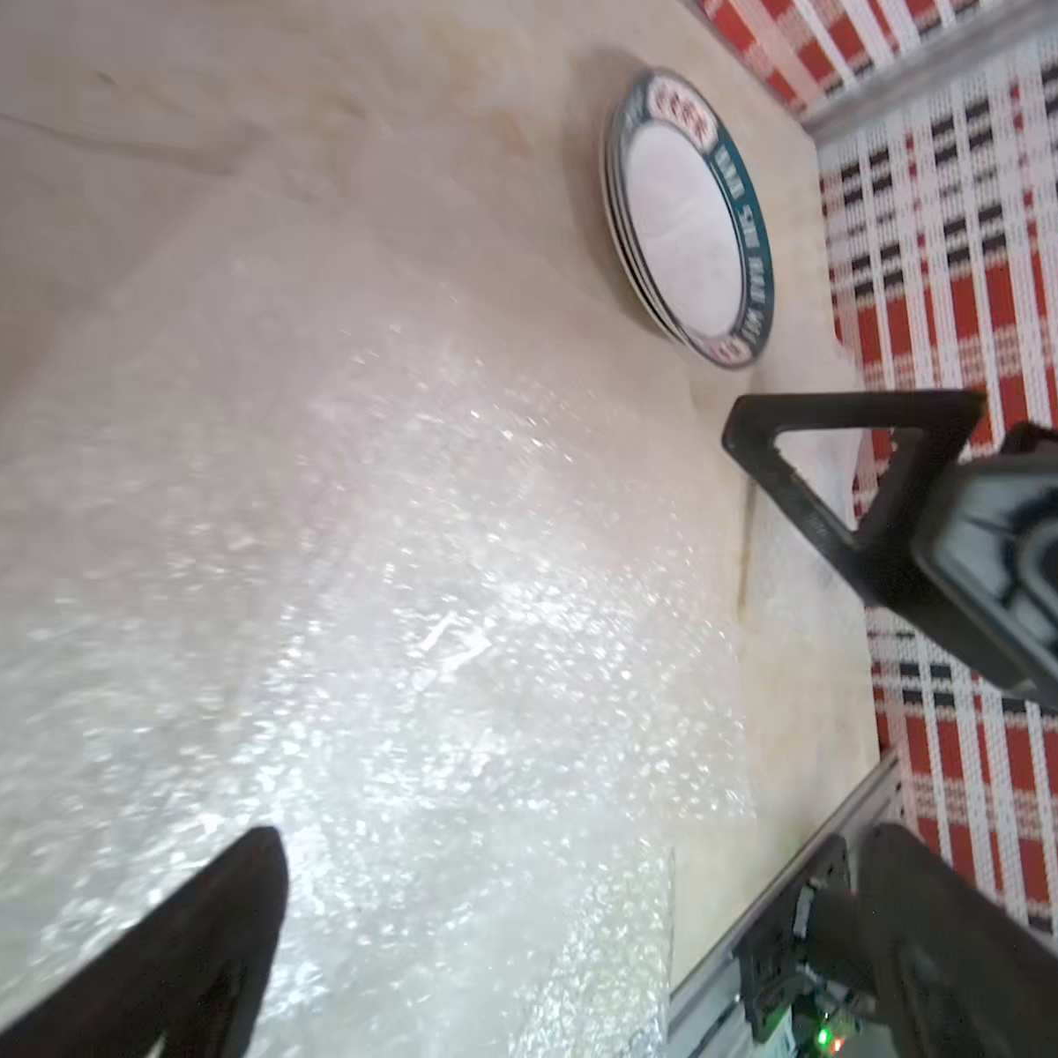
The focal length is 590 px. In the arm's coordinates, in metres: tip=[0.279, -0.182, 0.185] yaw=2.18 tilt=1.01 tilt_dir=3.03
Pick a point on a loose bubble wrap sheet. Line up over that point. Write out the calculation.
Loose bubble wrap sheet: at (309, 568)
Going straight down, the gripper lands at: (220, 755)
Gap right in the image ≈ 0.025 m
Gap up in the image ≈ 0.065 m
Image right, in the arm's axes = (cos(yaw), sin(yaw)) = (cos(2.18), sin(2.18)) = (-0.572, 0.820)
Image up, in the arm's axes = (-sin(yaw), cos(yaw)) = (-0.820, -0.572)
Move = gap right × image right + gap up × image up = 0.025 × (-0.572, 0.820) + 0.065 × (-0.820, -0.572) = (-0.068, -0.017) m
New position = tip + move = (0.279, -0.182) + (-0.068, -0.017) = (0.211, -0.199) m
Distance to move = √((-0.068)² + (-0.017)²) = 0.070 m
Already lined up (within 0.02 m)? 0.070 ≥ 0.02, so no
